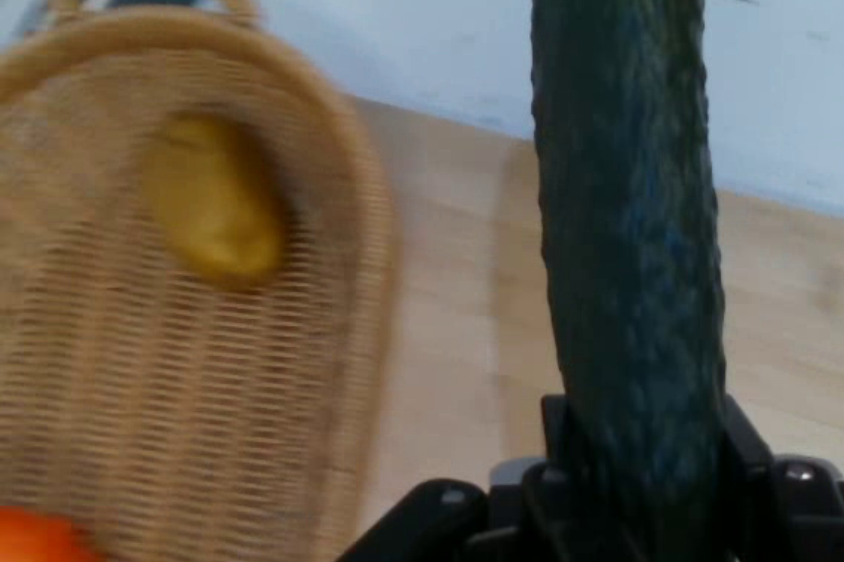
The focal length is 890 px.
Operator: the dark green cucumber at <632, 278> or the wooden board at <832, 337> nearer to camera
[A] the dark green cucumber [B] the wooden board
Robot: A
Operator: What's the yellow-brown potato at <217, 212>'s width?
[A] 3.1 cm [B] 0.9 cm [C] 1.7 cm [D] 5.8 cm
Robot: D
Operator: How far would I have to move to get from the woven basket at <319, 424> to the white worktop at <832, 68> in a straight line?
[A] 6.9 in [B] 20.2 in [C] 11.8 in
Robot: C
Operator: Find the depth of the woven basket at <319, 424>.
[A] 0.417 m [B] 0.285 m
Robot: A
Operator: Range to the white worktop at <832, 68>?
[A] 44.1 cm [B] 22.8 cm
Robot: A
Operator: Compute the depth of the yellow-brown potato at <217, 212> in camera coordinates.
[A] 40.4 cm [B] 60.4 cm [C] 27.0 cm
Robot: A
